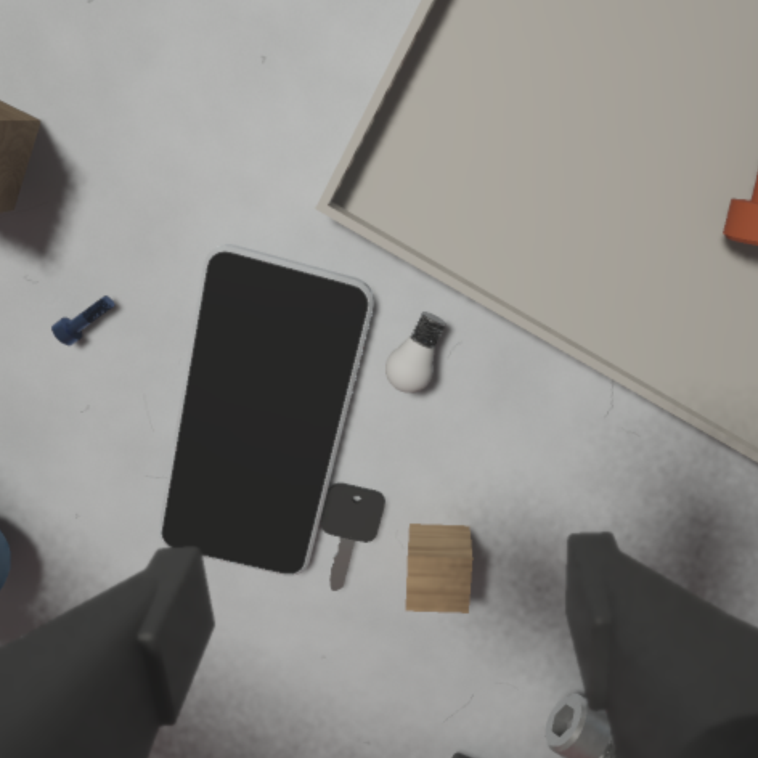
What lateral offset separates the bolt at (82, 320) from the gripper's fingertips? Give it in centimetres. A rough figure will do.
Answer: Looks like 14 centimetres left.
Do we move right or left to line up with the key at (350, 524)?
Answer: That's left.
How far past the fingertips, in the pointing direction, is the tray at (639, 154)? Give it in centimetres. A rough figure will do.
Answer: 22 centimetres more.
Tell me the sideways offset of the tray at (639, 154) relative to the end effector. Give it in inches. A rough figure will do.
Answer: Something like 4 inches right.
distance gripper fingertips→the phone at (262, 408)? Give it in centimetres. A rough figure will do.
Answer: The phone at (262, 408) is 23 centimetres away.
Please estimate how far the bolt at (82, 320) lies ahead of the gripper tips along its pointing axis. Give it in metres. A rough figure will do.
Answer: About 0.21 metres along the axis.
